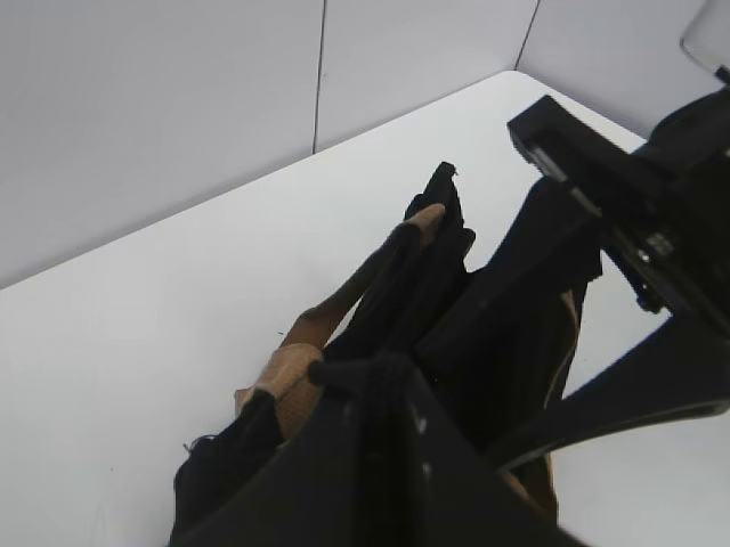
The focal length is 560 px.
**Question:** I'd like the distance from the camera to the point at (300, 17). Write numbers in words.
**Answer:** fifty-four centimetres

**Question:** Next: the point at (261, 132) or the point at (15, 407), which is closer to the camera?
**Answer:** the point at (15, 407)

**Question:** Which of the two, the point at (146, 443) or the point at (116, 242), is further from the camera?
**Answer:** the point at (116, 242)

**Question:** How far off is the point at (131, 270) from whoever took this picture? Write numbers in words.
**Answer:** forty-nine centimetres

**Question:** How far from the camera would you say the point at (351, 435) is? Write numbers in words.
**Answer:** nine centimetres

